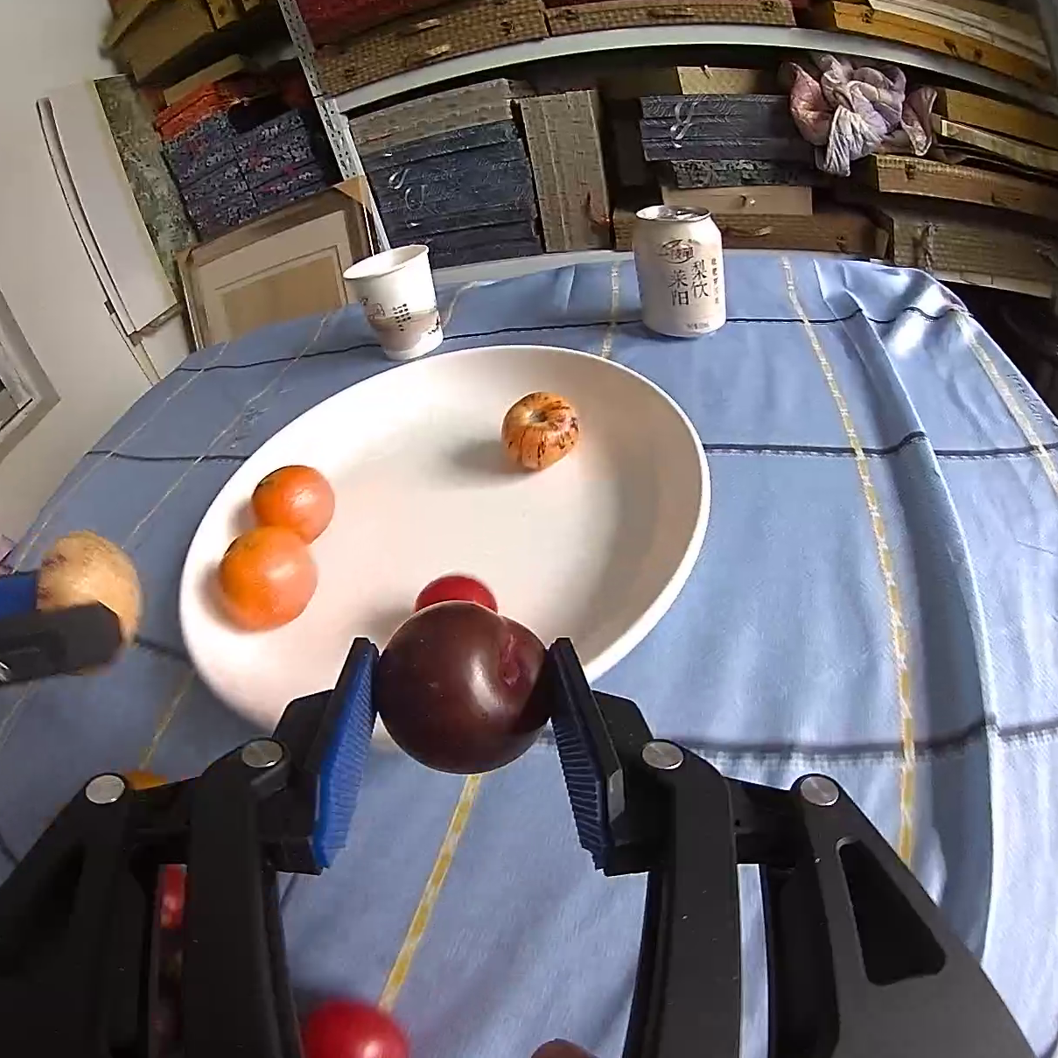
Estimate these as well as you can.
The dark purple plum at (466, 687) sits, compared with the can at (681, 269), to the left in the photo.
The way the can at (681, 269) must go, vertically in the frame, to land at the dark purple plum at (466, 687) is down.
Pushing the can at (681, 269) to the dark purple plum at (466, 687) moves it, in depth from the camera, closer
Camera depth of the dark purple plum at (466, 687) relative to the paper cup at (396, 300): closer.
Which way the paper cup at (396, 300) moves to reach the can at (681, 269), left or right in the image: right.
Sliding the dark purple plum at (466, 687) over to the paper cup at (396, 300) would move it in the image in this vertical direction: up.
